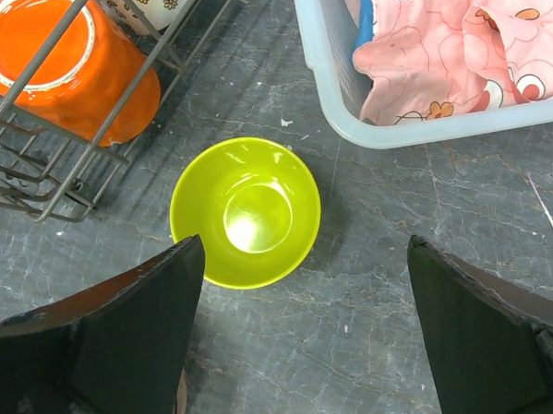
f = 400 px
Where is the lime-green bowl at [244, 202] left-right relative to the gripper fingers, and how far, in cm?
5.4 cm to the left, more or less.
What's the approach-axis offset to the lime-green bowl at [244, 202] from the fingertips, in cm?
About 13.0 cm along the axis.
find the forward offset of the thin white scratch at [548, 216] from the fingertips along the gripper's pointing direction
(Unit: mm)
111 mm ahead.
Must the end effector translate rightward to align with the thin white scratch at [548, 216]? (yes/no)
Yes
